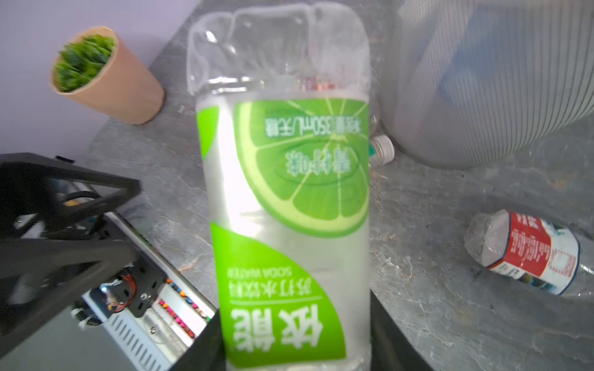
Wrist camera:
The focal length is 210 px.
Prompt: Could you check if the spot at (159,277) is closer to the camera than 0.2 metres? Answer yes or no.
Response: No

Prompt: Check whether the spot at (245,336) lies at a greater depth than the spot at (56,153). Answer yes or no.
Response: No

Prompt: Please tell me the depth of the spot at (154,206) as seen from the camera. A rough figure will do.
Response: 0.40 metres

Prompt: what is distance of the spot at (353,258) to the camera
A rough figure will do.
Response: 0.06 metres

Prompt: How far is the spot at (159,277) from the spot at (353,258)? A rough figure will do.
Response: 0.40 metres

